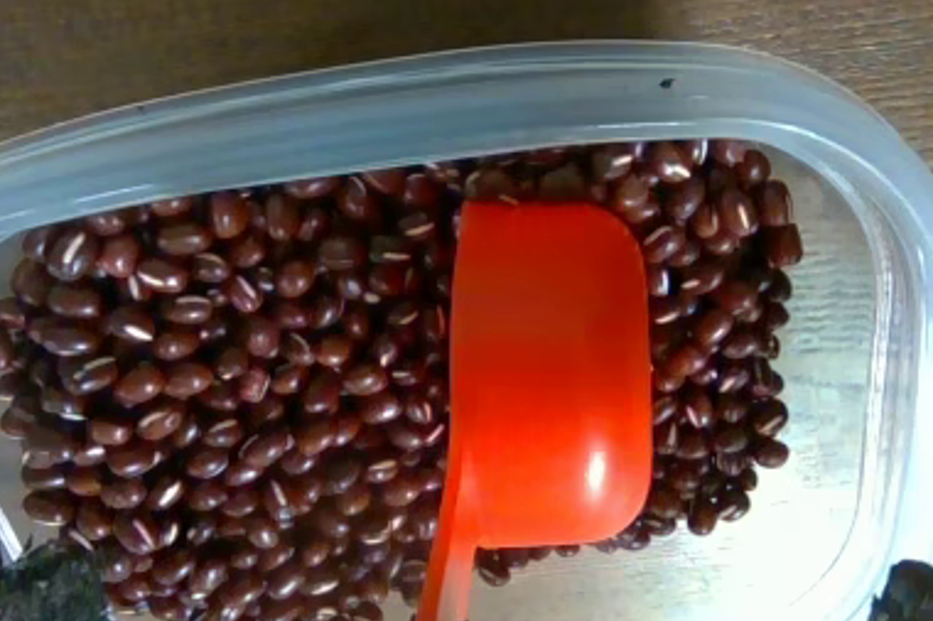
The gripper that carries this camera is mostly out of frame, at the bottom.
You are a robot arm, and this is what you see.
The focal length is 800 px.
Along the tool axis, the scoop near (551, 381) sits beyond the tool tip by 26 millimeters.
